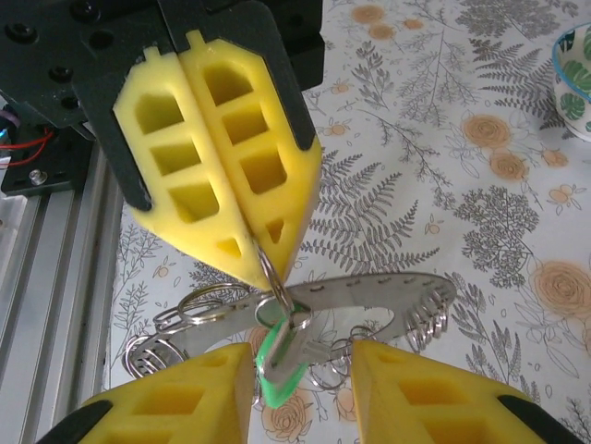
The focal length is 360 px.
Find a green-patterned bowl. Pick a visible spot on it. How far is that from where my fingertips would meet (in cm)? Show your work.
Where the fingertips would meet: pixel (302, 359), depth: about 9.3 cm
Green-patterned bowl: pixel (571, 51), depth: about 29.9 cm
Ahead = object depth - fingertip depth = 29.9 - 9.3 = 20.6 cm
Right of the fingertips: about 22.8 cm
Down from the fingertips: about -17.8 cm
Total distance = sqrt(ahead^2 + right^2 + down^2) = sqrt(20.6^2 + 22.8^2 + (-17.8)^2) = 35.5 cm
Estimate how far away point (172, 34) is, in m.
0.089
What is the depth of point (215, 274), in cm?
26.2
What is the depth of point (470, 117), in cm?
32.4
